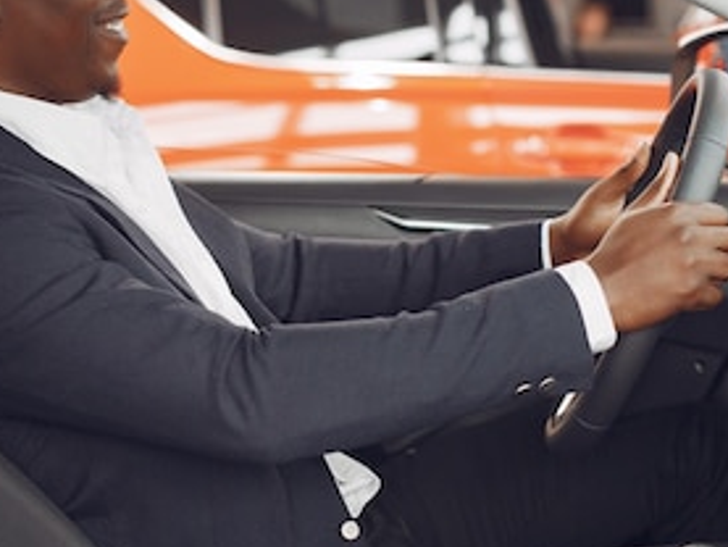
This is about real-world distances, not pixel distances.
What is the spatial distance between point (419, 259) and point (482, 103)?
9.35 ft

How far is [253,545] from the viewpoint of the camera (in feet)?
6.19

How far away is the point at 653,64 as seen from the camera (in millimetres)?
5876

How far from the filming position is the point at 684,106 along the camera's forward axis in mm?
2106

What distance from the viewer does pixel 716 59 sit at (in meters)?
2.74

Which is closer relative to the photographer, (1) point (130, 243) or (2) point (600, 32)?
(1) point (130, 243)

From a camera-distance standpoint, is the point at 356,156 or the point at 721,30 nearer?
the point at 721,30

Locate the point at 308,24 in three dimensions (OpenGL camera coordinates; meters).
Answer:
(-0.14, 0.62, -5.37)

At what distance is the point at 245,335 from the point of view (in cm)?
176

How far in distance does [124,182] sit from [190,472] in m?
0.32

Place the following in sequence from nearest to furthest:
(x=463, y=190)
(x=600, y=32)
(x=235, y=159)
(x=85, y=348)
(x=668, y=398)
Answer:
(x=85, y=348), (x=668, y=398), (x=463, y=190), (x=235, y=159), (x=600, y=32)

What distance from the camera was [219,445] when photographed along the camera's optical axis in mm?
1742

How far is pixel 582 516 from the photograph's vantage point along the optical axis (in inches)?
94.1

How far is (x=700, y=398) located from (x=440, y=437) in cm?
33

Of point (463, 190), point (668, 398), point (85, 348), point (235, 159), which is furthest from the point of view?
point (235, 159)

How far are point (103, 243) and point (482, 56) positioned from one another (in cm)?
357

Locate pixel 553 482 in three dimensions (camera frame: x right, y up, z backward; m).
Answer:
(0.21, -0.23, -2.40)

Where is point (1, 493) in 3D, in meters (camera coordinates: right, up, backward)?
(-0.30, -0.18, -1.76)

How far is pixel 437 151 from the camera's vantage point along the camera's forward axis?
5155 millimetres

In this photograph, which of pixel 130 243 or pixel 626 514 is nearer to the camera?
pixel 130 243

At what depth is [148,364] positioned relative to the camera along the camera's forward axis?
5.71 feet

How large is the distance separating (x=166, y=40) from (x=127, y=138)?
317 cm

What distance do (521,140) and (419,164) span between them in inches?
10.8
